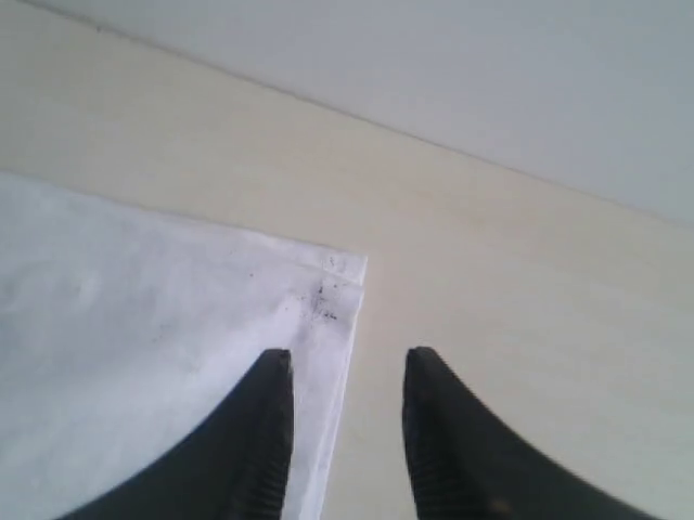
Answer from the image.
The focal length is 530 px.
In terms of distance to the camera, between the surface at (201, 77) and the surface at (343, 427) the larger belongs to the surface at (201, 77).
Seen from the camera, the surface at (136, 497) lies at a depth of 6.4 centimetres.
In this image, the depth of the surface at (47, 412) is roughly 22.0 centimetres.
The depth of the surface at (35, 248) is 24.8 centimetres.
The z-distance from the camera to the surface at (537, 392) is 25.0 centimetres.
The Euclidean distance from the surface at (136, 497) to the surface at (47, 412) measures 18.8 centimetres.
